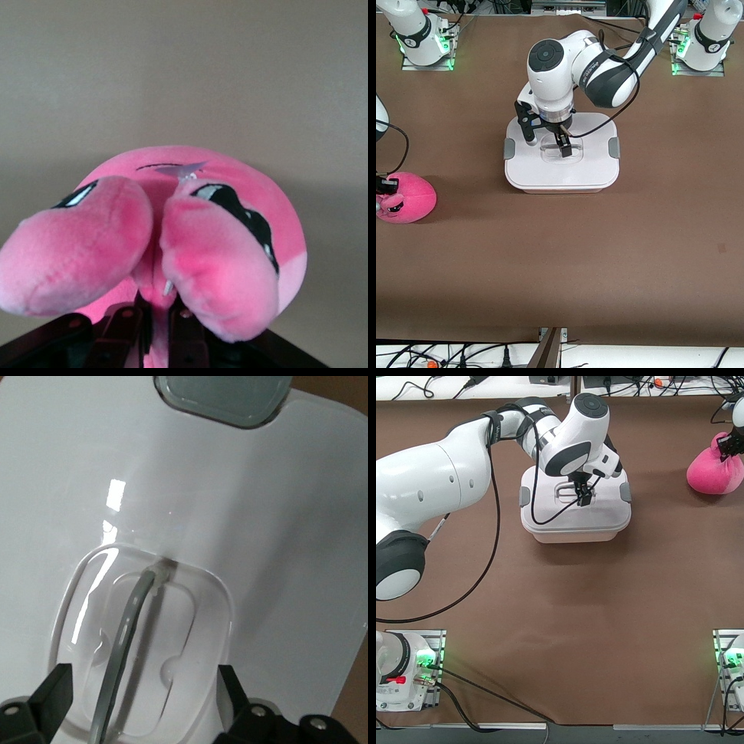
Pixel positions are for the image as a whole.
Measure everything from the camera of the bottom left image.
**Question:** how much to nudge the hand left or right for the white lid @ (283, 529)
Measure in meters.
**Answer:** right 0.094 meters

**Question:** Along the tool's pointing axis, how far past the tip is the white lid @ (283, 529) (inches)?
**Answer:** 1.9 inches

